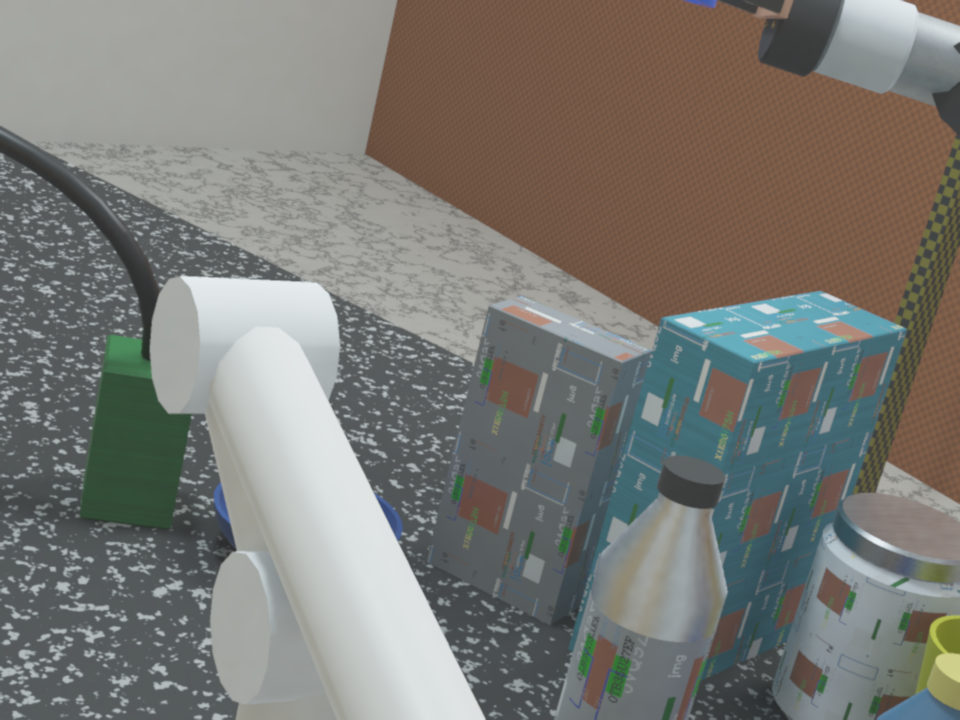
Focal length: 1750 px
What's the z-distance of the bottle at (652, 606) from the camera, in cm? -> Depth: 81.7 centimetres.
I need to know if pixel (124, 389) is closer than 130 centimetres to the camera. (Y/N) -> Y.
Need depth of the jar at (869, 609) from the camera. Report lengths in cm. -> Estimated at 95.5 centimetres.
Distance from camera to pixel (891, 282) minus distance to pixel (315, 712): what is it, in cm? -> 307.2 centimetres.
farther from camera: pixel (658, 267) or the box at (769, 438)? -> Pixel (658, 267), it's more distant.
